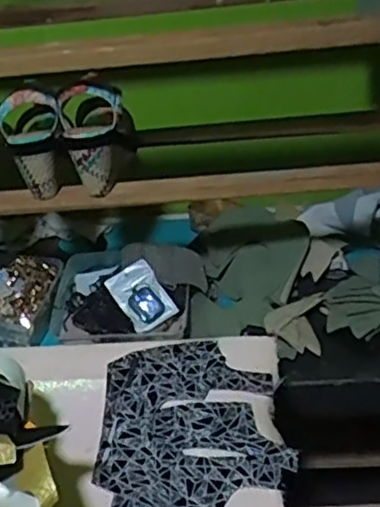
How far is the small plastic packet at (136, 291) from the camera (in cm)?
92.6
